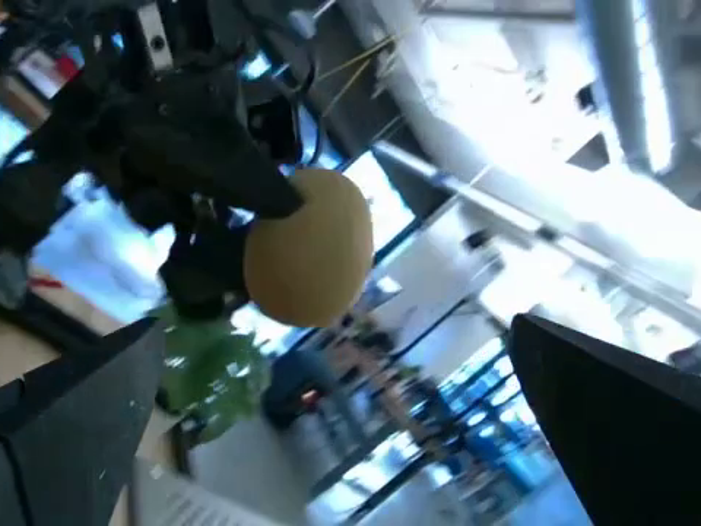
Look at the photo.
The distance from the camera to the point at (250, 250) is 0.182 m.
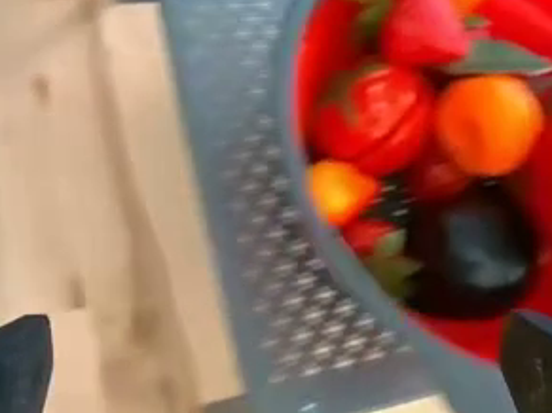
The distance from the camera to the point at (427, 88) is 0.267 m.
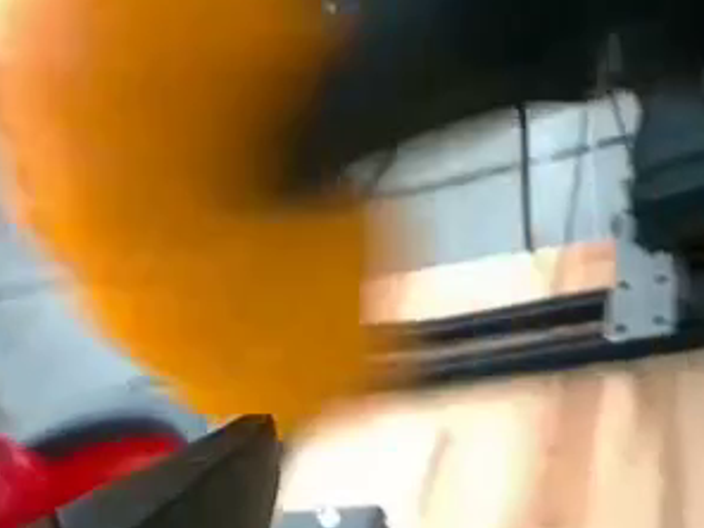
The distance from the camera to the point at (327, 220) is 0.109 m.
